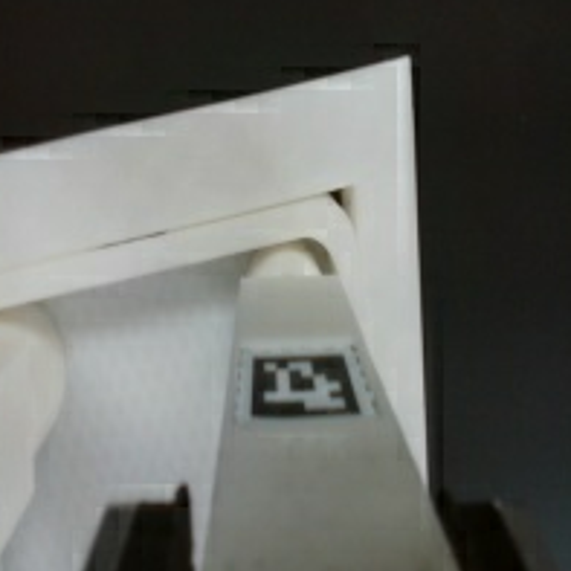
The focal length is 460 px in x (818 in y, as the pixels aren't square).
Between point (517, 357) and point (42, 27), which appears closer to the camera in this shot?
point (42, 27)

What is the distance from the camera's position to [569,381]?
0.640 feet

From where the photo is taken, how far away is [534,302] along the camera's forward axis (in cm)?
19.0

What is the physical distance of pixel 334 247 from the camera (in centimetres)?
15.2

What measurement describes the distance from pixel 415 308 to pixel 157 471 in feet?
0.355

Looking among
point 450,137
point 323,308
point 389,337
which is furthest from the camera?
point 450,137

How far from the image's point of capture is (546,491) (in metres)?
0.200

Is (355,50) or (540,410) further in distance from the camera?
(540,410)

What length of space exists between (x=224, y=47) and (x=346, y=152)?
54mm

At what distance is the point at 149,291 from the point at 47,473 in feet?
0.196

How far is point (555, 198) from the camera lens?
0.185 m

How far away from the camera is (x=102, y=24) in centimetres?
16.7

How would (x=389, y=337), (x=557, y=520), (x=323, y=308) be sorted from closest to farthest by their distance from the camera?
(x=323, y=308) → (x=389, y=337) → (x=557, y=520)

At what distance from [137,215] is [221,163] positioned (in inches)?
1.13

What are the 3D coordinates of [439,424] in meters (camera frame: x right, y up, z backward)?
(0.065, -0.033, -0.194)

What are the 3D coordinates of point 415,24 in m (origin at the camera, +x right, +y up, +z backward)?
(0.049, 0.055, -0.174)

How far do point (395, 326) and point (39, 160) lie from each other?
119 millimetres

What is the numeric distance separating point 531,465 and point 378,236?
103 millimetres

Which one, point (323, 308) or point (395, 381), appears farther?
point (395, 381)

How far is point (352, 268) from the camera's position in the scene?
6.02 inches

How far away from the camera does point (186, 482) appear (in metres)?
0.188

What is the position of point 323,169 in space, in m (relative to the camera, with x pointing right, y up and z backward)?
(0.012, 0.021, -0.150)

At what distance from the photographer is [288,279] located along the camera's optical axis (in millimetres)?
147
